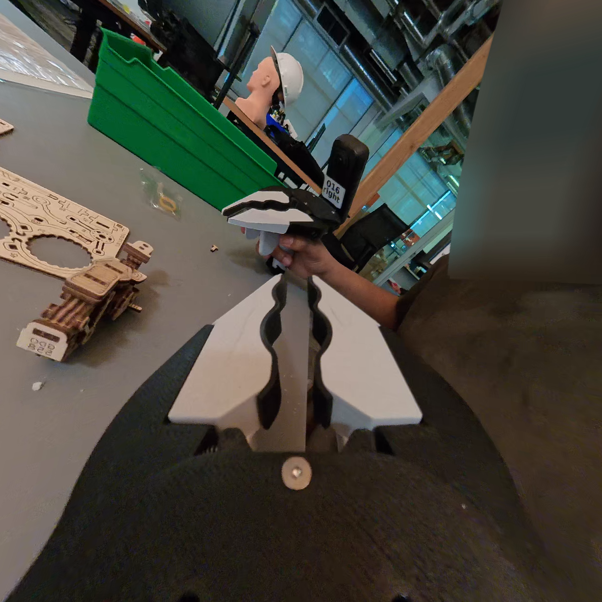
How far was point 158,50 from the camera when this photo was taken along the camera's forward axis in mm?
2343

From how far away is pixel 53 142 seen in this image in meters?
0.25

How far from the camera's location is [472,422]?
64 mm

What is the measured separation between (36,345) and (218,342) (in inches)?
3.38

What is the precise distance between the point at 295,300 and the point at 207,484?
0.34 m

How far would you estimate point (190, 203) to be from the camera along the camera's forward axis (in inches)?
14.52

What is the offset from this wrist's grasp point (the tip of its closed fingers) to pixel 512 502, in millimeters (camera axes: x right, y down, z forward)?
(42, 54, -102)

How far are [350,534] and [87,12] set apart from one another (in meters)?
3.28

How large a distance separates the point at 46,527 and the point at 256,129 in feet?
5.30

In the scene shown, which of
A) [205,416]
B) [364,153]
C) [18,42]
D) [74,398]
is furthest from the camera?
[18,42]

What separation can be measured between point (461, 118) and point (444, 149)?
6.314ft

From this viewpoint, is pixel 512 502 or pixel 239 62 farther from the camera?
pixel 239 62

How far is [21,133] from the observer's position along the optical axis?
230 mm

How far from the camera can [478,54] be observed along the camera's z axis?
81.97 inches

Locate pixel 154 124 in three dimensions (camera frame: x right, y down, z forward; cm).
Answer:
(-19.4, -23.2, 33.3)

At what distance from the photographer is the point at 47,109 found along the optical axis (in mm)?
286

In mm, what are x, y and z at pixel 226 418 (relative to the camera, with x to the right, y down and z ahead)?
(-19, 30, 64)

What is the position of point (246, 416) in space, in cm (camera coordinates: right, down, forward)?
(-1.4, 3.0, 6.6)

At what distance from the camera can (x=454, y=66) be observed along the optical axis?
9.872ft

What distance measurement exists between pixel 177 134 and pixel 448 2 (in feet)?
15.34

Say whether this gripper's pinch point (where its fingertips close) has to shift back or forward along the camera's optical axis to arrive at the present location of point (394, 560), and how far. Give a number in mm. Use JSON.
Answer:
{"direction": "back", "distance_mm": 113}

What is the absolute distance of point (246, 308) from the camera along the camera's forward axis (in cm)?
10.4

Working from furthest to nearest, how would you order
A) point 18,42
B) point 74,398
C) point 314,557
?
point 18,42, point 74,398, point 314,557

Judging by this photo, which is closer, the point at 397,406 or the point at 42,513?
the point at 397,406

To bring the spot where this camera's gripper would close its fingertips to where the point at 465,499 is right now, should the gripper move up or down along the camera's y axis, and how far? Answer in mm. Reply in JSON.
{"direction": "down", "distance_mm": 51}

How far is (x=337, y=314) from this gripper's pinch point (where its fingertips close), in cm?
5.7

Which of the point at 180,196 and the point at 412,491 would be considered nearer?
the point at 412,491
